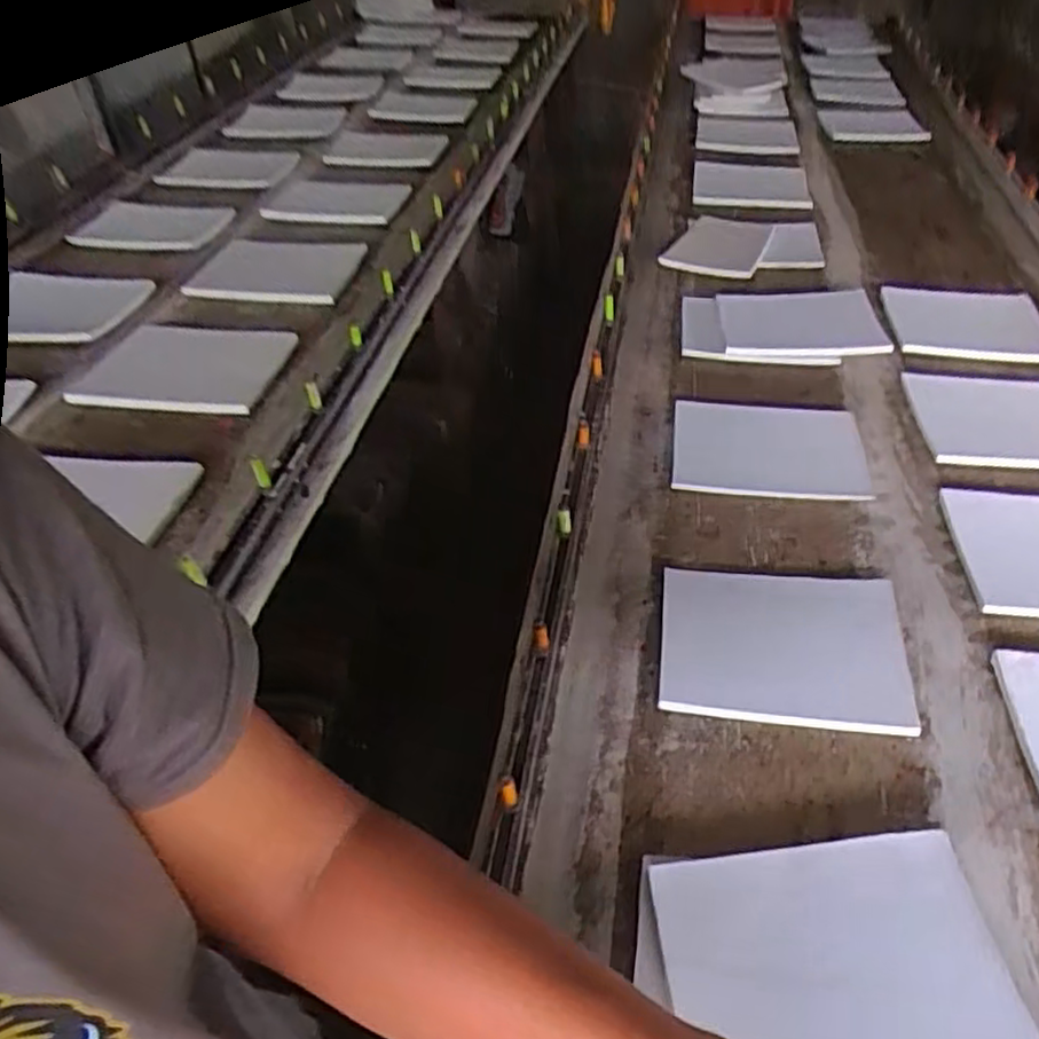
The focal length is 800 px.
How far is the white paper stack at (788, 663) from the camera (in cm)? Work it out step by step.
Opposite edges: (659, 648), (907, 661)
Physical size ≈ 27.6 cm
Size in pixels = √((907 - 659)² + (661 - 648)²) = 248 px
Distance = focal length · physical size / size in pixels = 800 · 27.6 / 248 = 89.0 cm
